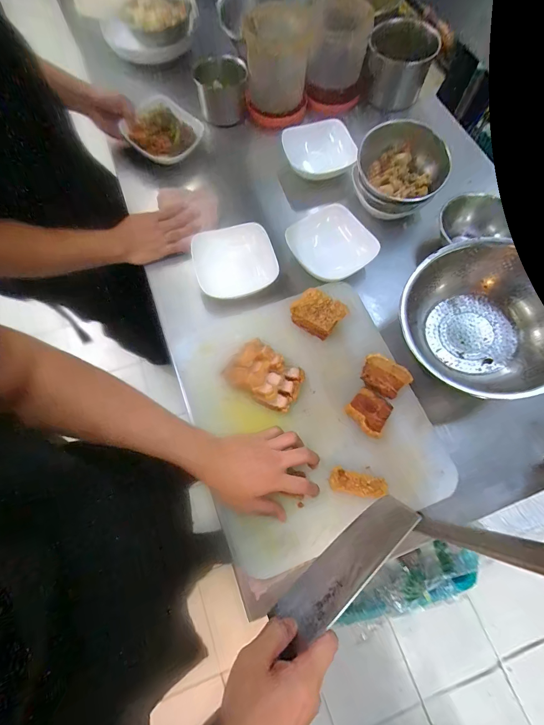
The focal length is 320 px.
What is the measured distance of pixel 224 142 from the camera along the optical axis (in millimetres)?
774

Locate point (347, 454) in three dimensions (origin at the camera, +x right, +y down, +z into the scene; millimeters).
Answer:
(115, 141, 491)

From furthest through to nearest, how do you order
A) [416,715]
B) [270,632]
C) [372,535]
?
[416,715]
[372,535]
[270,632]

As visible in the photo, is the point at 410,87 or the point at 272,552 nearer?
the point at 272,552

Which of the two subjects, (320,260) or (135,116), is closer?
(320,260)

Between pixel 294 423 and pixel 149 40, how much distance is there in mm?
983

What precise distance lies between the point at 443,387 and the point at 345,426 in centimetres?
21.3

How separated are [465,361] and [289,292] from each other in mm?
317

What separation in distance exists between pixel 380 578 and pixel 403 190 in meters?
0.802

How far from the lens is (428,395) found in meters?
0.588

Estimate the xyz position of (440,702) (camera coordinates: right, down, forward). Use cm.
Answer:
(55.6, 112.4, 106.4)

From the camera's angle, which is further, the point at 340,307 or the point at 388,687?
the point at 388,687

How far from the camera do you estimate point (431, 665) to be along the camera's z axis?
116.4 centimetres

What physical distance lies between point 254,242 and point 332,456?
16.22 inches

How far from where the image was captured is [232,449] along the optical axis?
0.421 meters

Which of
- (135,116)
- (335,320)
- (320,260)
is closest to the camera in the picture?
(335,320)

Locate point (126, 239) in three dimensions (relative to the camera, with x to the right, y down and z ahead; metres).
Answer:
(-0.265, -0.221, 0.582)

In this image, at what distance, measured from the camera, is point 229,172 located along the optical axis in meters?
0.729

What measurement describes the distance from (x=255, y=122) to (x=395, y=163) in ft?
1.165

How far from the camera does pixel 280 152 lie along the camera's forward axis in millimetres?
737

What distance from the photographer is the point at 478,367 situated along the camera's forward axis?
20.89 inches

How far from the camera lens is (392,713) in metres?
1.073

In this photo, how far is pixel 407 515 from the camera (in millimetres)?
366
